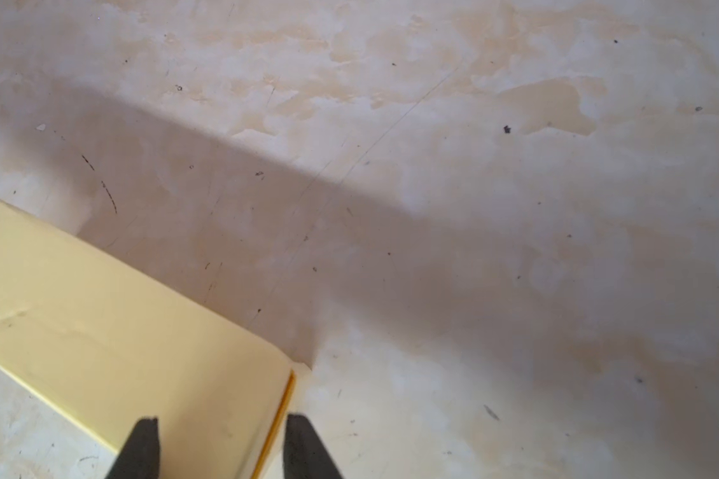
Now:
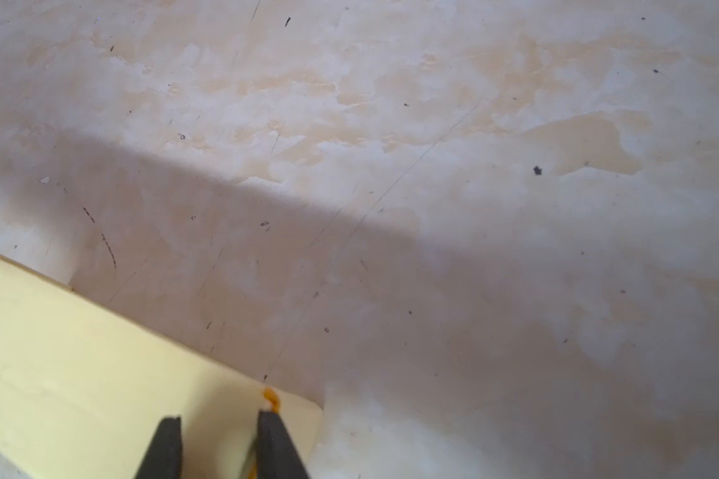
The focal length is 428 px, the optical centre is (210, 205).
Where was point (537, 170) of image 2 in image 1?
[507, 129]
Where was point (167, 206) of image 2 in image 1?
[166, 155]
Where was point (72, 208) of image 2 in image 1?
[70, 156]
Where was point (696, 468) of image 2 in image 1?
[611, 377]
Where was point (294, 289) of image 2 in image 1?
[286, 233]
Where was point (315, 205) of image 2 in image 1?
[306, 157]
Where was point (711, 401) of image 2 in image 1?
[629, 324]
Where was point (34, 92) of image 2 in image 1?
[25, 37]
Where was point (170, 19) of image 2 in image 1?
out of view
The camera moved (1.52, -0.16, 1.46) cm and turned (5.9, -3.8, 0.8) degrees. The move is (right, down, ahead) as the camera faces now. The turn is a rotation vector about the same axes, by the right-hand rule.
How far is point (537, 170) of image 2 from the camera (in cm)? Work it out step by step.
Same point in image 1: (507, 129)
Lens distortion: small
With the camera's turn undone = (507, 129) rotated by (-5.9, 3.8, -0.8) degrees = (546, 167)
Parallax in x = 546 - 537 = 9 px, too small to triangulate
Depth by eye ~ 19.3 cm
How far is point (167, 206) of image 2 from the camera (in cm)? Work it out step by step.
Same point in image 1: (166, 155)
Lens distortion: small
With the camera's turn undone = (166, 155) rotated by (-5.9, 3.8, -0.8) degrees = (194, 200)
Parallax in x = 194 - 167 = 27 px
Pixels from centre = 194 - 210 = -16 px
Depth = (focal length * move right - pixels from centre * move ahead) / parallax = (428 * 1.52 - (-16) * 1.46) / 27 = (650.56 - (-23.36)) / 27 = 673.92 / 27 = 25.0 cm
